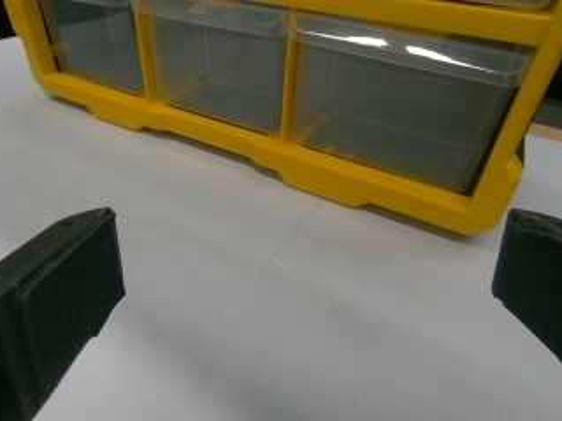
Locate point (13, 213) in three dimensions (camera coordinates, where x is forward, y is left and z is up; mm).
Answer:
(223, 159, -2)

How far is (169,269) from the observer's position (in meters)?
0.196

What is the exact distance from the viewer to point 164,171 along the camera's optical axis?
0.270 meters

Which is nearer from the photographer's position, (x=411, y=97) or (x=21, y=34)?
(x=411, y=97)

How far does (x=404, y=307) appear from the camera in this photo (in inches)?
7.30

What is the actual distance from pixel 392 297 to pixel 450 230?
0.071 m

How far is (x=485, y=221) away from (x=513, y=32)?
0.093 meters

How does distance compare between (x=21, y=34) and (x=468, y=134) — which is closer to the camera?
(x=468, y=134)

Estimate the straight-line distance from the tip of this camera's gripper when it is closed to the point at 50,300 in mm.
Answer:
68

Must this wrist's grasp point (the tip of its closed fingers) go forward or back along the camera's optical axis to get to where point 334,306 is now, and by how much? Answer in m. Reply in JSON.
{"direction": "forward", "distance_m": 0.072}

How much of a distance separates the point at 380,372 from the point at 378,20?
16.3cm

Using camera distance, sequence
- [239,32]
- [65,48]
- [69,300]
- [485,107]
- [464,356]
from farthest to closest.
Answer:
1. [65,48]
2. [239,32]
3. [485,107]
4. [464,356]
5. [69,300]

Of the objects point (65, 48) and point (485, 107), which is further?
point (65, 48)

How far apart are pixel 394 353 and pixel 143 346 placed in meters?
0.108

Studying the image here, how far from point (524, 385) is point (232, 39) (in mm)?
236

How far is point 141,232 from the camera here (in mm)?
217

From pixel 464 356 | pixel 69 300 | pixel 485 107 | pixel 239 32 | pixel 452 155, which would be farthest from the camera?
pixel 239 32

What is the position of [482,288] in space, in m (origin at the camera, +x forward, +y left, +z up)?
(0.197, -0.103, -0.040)

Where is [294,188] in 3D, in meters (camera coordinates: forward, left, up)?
(0.260, -0.009, 0.015)

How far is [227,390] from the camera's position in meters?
0.148

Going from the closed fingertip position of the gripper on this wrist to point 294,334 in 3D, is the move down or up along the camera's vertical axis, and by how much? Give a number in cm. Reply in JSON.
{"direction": "down", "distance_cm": 4.9}

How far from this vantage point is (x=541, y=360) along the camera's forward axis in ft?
0.547

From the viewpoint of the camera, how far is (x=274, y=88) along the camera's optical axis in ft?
0.797

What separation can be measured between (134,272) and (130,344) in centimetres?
4.2

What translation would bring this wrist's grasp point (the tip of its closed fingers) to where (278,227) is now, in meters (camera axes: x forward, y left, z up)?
(0.115, 0.009, -0.003)

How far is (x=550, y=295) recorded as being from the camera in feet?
0.245

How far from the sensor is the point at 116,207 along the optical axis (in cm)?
23.3
